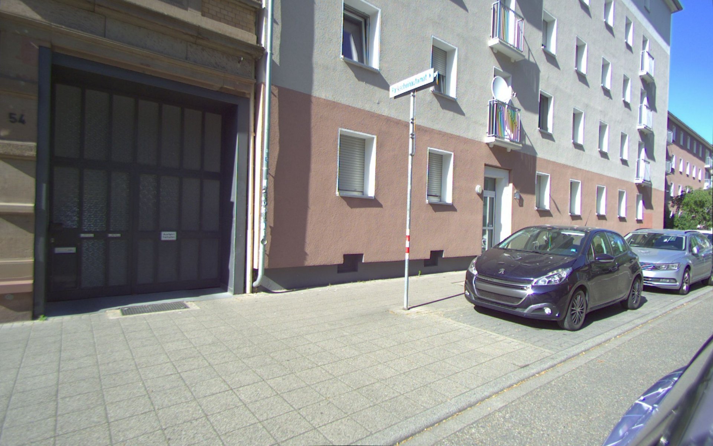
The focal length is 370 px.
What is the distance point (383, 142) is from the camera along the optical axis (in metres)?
8.58

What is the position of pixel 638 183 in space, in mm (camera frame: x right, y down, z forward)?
(15460, -1847, 19846)

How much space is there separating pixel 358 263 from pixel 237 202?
3.16m

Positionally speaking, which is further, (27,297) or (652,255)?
(652,255)

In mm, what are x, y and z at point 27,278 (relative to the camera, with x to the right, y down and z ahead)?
(-4249, 750, 4827)

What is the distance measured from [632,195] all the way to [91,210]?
23.1 meters

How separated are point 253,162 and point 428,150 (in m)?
4.71

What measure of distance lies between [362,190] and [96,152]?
17.0 feet

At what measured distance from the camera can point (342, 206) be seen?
7933mm

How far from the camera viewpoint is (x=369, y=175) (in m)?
8.62

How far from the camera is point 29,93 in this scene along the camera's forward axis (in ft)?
15.8

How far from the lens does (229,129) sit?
711cm

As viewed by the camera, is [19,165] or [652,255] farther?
[652,255]

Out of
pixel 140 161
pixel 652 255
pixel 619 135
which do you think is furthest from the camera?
pixel 619 135

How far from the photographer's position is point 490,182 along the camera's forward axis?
478 inches

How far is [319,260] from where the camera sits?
762 cm

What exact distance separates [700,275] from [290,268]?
9.84m

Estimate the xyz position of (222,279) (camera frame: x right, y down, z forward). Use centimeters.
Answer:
(-255, 115, 730)

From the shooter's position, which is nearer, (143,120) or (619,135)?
(143,120)

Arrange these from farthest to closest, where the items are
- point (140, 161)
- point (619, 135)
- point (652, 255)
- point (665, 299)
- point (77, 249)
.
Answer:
point (619, 135) > point (652, 255) > point (665, 299) > point (140, 161) > point (77, 249)

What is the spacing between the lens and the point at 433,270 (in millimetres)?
10105

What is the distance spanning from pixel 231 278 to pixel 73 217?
2643 millimetres

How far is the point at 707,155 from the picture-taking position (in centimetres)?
4646
